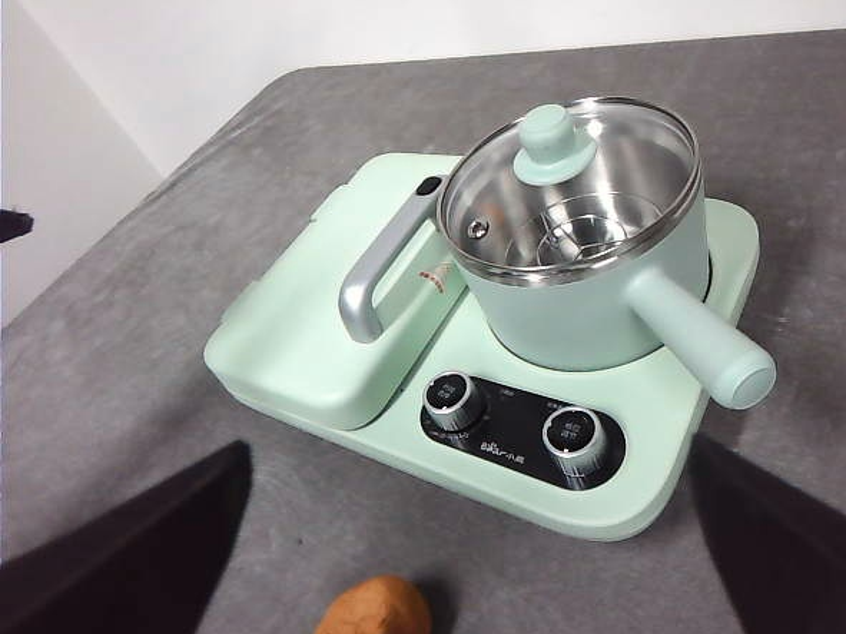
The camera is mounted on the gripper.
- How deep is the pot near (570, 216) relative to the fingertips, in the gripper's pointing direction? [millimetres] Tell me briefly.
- 277 millimeters.
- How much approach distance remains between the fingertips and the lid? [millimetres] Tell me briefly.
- Approx. 279 millimeters.
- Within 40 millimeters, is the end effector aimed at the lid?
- Nope.
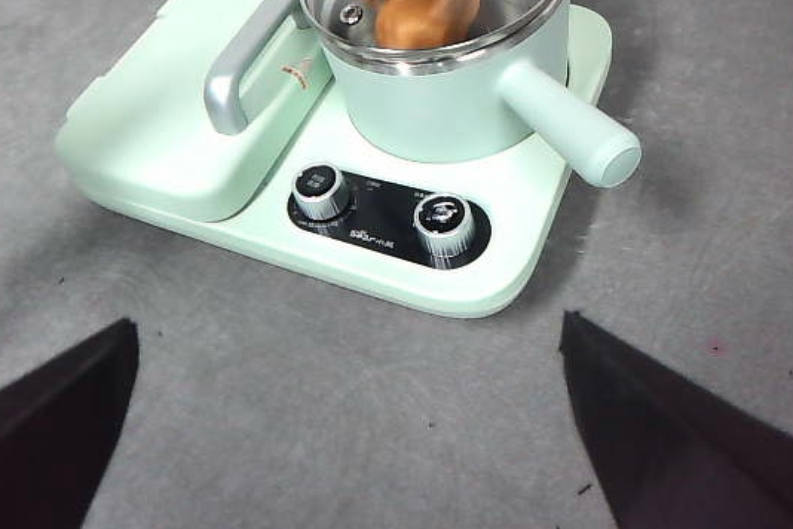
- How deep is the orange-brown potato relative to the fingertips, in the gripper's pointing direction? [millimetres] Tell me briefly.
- 316 millimeters.
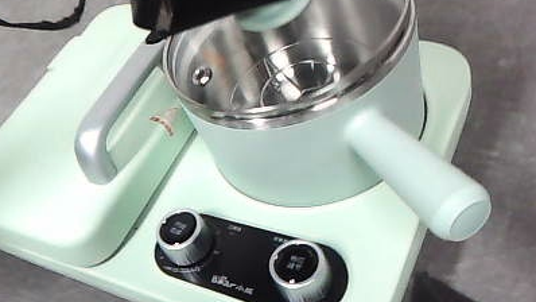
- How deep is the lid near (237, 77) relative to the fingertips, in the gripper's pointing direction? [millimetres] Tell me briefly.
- 282 millimeters.
